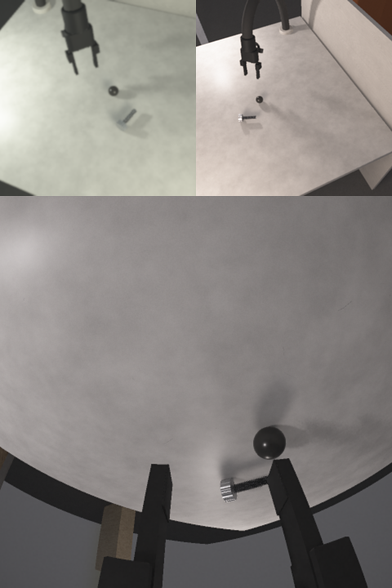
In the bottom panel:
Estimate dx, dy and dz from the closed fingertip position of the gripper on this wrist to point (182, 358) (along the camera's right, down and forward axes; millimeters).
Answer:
(-26, -77, 53)

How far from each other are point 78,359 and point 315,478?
1.467ft

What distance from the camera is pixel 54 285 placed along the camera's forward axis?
0.120 m

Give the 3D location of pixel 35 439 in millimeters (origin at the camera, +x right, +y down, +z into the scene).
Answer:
(-255, 75, 252)

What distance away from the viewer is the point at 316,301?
5.24 inches

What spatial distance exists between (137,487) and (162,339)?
29.1 cm

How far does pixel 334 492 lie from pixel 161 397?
0.571 metres

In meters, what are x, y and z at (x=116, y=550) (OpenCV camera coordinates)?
(-0.879, 1.721, 1.668)

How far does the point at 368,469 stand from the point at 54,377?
2.141 feet

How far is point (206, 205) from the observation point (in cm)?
9.2

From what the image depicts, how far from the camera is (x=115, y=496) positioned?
1.237ft

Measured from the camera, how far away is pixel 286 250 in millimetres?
110

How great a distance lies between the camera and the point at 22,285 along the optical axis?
0.113 metres

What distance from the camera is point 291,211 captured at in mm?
90

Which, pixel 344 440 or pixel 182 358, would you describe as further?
pixel 344 440

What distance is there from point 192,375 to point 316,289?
127 millimetres

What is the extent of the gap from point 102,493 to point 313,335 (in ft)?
1.505

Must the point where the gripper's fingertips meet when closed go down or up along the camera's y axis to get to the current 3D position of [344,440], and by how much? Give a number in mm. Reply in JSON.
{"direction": "down", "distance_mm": 29}

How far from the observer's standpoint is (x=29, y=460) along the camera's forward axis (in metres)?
0.301

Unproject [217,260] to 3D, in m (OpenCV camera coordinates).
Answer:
(0.014, -0.088, 0.118)

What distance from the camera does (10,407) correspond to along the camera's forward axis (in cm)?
20.5
